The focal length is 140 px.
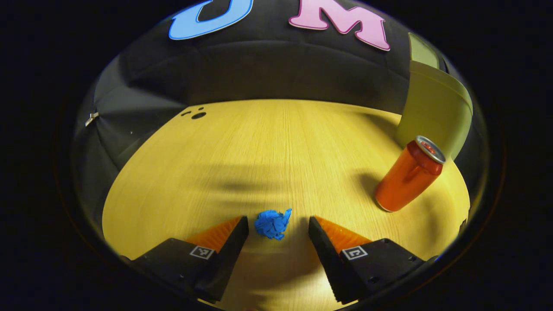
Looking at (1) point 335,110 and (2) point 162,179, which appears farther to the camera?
(1) point 335,110

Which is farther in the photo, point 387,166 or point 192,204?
point 387,166

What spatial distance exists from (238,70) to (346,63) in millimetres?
347

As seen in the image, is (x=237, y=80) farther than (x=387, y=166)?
Yes

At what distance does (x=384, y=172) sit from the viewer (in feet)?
0.69

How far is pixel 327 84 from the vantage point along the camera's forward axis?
380mm

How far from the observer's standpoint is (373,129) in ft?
1.11

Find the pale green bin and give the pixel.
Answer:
[436,112]

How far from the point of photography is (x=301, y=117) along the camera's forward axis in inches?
14.17

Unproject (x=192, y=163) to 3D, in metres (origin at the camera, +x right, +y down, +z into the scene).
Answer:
(-0.156, 0.008, 0.224)

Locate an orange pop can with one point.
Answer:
(408, 175)

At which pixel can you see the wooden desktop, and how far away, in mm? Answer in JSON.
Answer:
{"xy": [268, 151], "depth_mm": 253}

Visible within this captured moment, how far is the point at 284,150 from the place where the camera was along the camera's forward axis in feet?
0.84

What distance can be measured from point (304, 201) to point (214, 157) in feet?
0.58

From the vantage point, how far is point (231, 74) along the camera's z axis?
0.35 meters

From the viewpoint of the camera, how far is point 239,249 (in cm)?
10.3

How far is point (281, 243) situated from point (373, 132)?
39.1 centimetres

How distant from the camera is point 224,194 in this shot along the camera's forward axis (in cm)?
18.2

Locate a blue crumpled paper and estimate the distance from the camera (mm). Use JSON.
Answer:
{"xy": [272, 223], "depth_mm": 139}

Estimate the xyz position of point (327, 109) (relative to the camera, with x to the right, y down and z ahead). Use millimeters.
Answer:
(170, -192, 416)
